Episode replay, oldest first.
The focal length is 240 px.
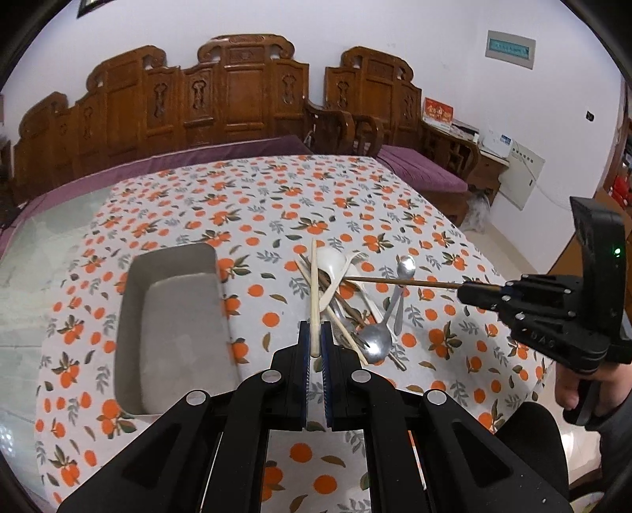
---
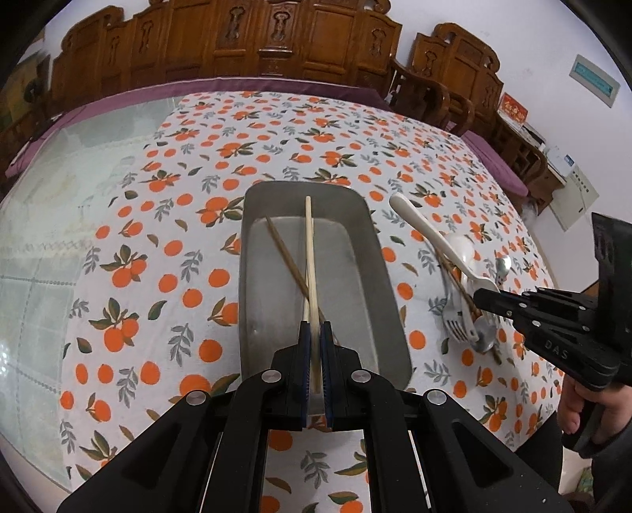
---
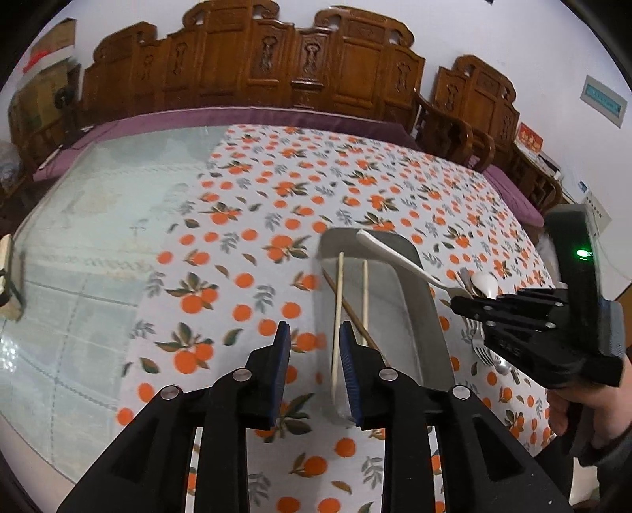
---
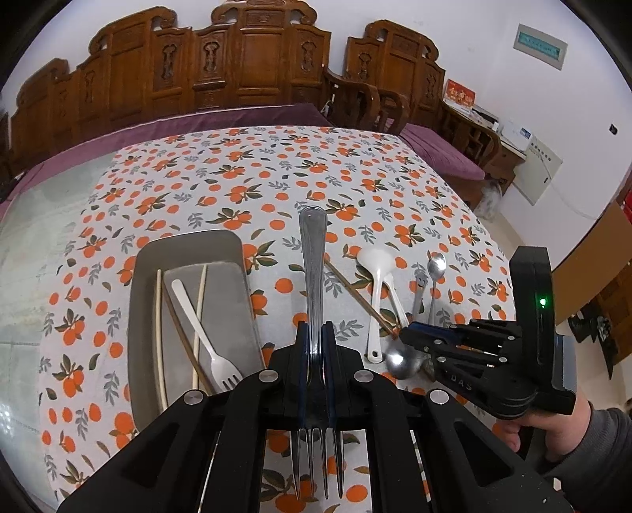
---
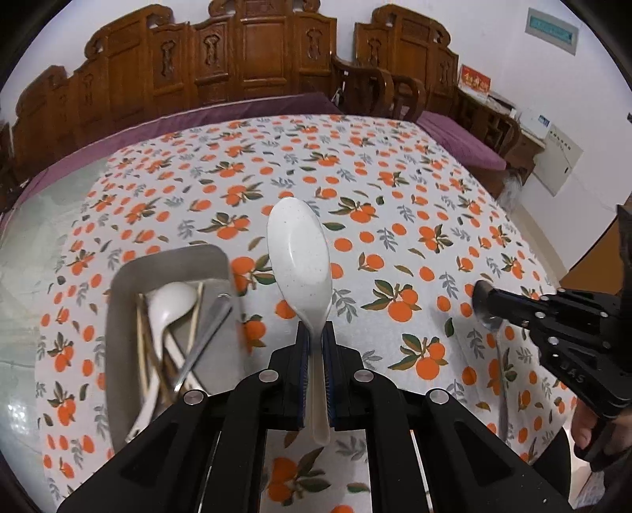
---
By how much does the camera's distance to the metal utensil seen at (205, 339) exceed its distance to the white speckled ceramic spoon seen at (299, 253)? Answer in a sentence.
How much farther the metal utensil seen at (205, 339) is than the white speckled ceramic spoon seen at (299, 253) from the camera: 89 mm.
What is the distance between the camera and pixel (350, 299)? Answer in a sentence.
The scene depth at pixel (350, 299) is 246 mm.
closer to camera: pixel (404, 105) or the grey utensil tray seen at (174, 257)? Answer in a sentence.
Comparing pixel (404, 105) with the grey utensil tray seen at (174, 257), the nearer to the camera is the grey utensil tray seen at (174, 257).
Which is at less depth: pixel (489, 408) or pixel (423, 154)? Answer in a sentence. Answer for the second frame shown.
For pixel (489, 408) versus pixel (423, 154), closer to the camera is pixel (489, 408).
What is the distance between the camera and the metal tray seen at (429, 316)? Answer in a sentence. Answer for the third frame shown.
The camera is separated from the metal tray seen at (429, 316) by 243 mm.
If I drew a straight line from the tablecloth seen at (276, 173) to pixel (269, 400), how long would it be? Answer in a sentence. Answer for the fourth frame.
Pixel (269, 400) lies at a distance from the tablecloth seen at (276, 173) of about 419 mm.
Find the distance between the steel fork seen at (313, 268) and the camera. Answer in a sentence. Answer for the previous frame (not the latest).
Measured from the camera, the steel fork seen at (313, 268) is 141 mm away.
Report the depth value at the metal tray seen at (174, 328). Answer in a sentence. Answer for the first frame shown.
Along the camera's viewing axis, the metal tray seen at (174, 328) is 251 mm out.
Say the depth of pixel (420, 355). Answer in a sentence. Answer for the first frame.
Relative to the camera, pixel (420, 355) sits at a depth of 268 mm.
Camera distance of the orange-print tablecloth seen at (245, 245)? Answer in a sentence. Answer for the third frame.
Relative to the camera, the orange-print tablecloth seen at (245, 245) sits at a depth of 311 mm.
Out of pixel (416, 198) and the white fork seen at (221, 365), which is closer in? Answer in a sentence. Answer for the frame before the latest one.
Checking pixel (416, 198) against the white fork seen at (221, 365), the one with less depth is the white fork seen at (221, 365).
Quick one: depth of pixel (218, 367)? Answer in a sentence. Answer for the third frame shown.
Pixel (218, 367) appears at a camera distance of 214 mm.
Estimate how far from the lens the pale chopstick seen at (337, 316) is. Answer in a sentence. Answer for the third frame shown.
Seen from the camera, the pale chopstick seen at (337, 316) lies at a depth of 268 mm.
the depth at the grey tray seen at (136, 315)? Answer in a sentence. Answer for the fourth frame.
The z-distance from the camera to the grey tray seen at (136, 315) is 185 mm.
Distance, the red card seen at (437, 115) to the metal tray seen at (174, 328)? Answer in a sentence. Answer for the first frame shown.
In the real scene, the red card seen at (437, 115) and the metal tray seen at (174, 328) are separated by 1919 mm, point to point.
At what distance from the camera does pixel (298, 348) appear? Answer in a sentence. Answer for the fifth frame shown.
The camera is separated from pixel (298, 348) by 99 mm.
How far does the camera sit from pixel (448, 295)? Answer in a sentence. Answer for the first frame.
Relative to the camera, pixel (448, 295) sits at a depth of 347 mm.
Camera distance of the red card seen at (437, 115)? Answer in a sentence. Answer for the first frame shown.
Looking through the camera, the red card seen at (437, 115) is about 1335 mm away.
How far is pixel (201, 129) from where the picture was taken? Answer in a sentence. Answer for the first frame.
Pixel (201, 129) appears at a camera distance of 1014 mm.
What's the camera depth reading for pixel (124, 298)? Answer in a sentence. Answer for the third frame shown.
The camera's distance to pixel (124, 298) comes out to 236 mm.
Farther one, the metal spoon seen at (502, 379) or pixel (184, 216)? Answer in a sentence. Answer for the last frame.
Between the metal spoon seen at (502, 379) and pixel (184, 216), the greater distance from the camera belongs to pixel (184, 216).
